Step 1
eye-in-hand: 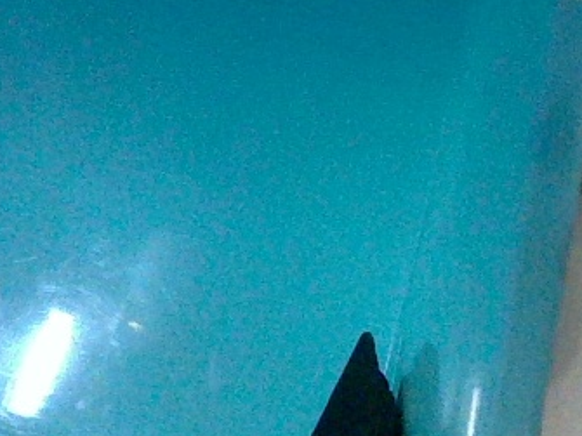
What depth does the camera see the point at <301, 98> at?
16.3 centimetres.
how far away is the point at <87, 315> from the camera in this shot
17.2 centimetres.
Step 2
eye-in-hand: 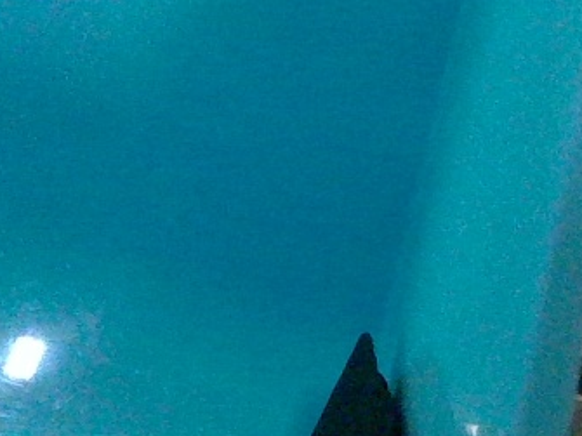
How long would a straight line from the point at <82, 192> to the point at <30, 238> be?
1.5 centimetres.
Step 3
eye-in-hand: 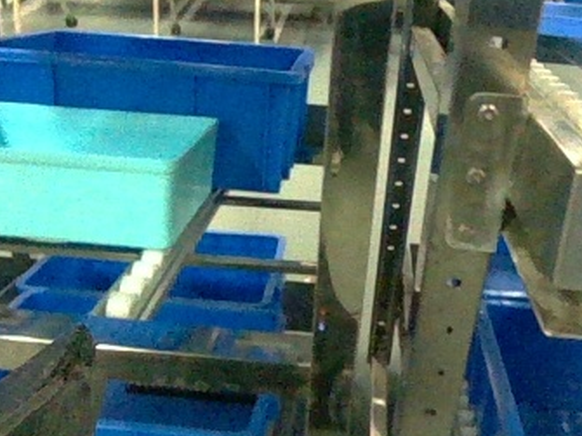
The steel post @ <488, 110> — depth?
47.8 centimetres.
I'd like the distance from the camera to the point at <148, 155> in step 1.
17.2 centimetres.
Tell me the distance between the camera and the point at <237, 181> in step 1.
16.6 centimetres.
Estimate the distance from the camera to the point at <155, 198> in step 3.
72.8 centimetres.
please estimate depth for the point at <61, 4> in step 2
15.8 centimetres.
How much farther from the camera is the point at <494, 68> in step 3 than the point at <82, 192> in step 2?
30.8 centimetres.
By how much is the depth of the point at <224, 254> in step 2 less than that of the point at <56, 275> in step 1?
2.5 centimetres.
